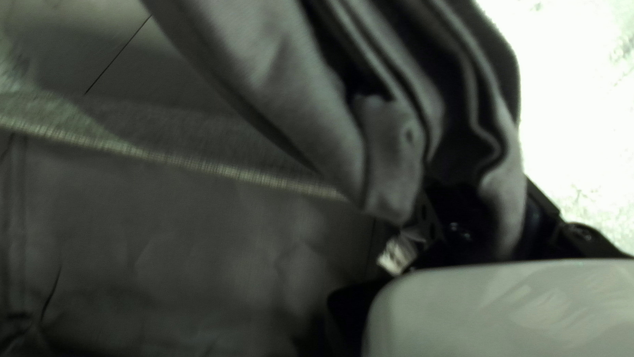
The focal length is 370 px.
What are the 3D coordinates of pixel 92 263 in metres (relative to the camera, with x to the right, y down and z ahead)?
(-0.184, 0.070, 0.301)

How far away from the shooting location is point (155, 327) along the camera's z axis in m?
0.312

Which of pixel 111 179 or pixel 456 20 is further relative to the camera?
pixel 111 179

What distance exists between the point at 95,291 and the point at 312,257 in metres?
0.182

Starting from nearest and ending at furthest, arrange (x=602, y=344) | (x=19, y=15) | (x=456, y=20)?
(x=602, y=344) → (x=456, y=20) → (x=19, y=15)

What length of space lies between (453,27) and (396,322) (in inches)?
3.43

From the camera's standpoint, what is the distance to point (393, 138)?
4.58 inches

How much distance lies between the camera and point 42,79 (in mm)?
281

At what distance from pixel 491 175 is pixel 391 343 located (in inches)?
3.15

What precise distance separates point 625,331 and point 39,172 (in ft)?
1.110

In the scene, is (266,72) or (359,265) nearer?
(266,72)

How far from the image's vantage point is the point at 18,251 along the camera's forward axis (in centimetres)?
28.7

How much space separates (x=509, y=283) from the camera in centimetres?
7.3

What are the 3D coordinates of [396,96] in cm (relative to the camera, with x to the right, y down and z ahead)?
(2.5, -2.6, 11.5)

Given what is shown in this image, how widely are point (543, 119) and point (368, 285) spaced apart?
0.945 feet

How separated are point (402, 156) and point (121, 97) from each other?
0.253 meters

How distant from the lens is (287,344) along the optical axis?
0.323m

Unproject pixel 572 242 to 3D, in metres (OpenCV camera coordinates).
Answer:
(0.074, 0.018, 0.104)

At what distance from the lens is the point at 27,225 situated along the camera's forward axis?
28.5cm

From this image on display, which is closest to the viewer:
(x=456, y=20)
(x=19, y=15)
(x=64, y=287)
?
(x=456, y=20)

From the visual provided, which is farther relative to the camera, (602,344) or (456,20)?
(456,20)

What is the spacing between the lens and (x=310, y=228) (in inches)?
12.23

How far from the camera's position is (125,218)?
0.298m
